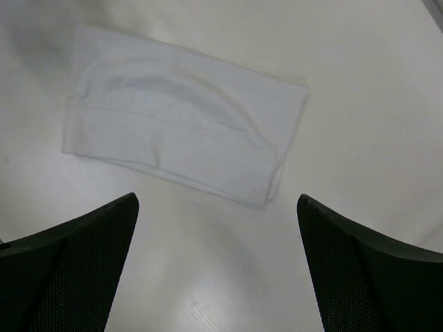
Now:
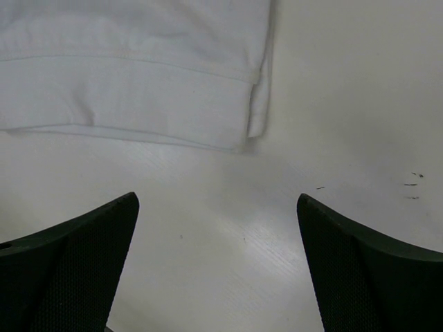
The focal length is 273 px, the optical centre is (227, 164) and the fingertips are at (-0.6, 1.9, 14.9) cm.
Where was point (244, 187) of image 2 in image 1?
[256, 232]
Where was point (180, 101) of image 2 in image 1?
[228, 167]
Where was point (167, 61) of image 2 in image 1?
[226, 141]
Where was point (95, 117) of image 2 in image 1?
[162, 163]
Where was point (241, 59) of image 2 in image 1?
[273, 152]
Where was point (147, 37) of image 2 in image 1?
[216, 123]
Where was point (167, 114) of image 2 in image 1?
[217, 173]
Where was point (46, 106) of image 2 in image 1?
[125, 146]
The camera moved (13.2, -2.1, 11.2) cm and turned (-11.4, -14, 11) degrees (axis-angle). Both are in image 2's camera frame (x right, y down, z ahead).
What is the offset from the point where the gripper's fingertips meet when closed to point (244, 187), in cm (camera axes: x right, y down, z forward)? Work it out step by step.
Match in image 1: (256, 232)
Lens distortion: small
Corrected for the turn = (256, 232) rotated by (11.4, 14, -11) degrees = (333, 165)
Shift in x = 333 - 244 = 89 px
Pixels from centre = 333 - 227 = 106 px
Depth = (focal length × move right - pixels from centre × move ahead) / shift = (273 × 13.2 - 106 × 11.2) / 89 = (3603.6 - 1187.2) / 89 = 2416.4 / 89 = 27.2 cm
Right of the camera = (x - centre x) × depth / focal length = (244 - 227) × 27.2 / 273 = 1.7 cm
Down from the camera = (y - centre y) × depth / focal length = (187 - 164) × 27.2 / 273 = 2.3 cm
From the fingertips = (right, down, depth) - fingertips = (1.7, 2.3, 27.2) - (-0.6, 1.9, 14.9) = (2.3, 0.4, 12.3) cm
Between the fingers? no
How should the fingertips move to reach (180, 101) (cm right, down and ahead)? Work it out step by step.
Match in image 1: (228, 167)
Lens distortion: small
Corrected for the turn = (228, 167) rotated by (11.4, 14, -11) degrees = (292, 104)
Shift in x = 292 - 180 = 112 px
Pixels from centre = 292 - 227 = 65 px
Depth = (focal length × move right - pixels from centre × move ahead) / shift = (273 × 13.2 - 65 × 11.2) / 112 = (3603.6 - 728) / 112 = 2875.6 / 112 = 25.7 cm
Right of the camera = (x - centre x) × depth / focal length = (180 - 227) × 25.7 / 273 = -4.4 cm
Down from the camera = (y - centre y) × depth / focal length = (101 - 164) × 25.7 / 273 = -5.9 cm
From the fingertips = (right, down, depth) - fingertips = (-4.4, -5.9, 25.7) - (-0.6, 1.9, 14.9) = (-3.8, -7.8, 10.8) cm
Between the fingers? no
